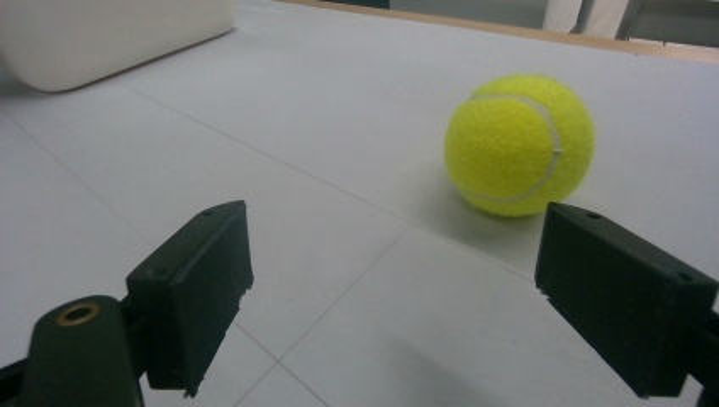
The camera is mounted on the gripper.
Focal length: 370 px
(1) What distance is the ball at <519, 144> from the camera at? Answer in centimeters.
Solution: 15.1 cm.
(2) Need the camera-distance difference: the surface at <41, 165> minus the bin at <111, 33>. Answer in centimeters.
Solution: -9.0 cm.
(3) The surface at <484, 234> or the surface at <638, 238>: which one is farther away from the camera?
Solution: The surface at <484, 234>.
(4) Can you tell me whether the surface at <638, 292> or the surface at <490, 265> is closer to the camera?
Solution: The surface at <638, 292>.
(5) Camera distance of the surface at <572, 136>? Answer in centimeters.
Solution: 15.1 cm.
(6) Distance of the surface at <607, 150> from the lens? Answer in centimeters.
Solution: 22.8 cm.
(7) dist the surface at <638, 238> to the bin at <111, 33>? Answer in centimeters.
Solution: 44.0 cm.
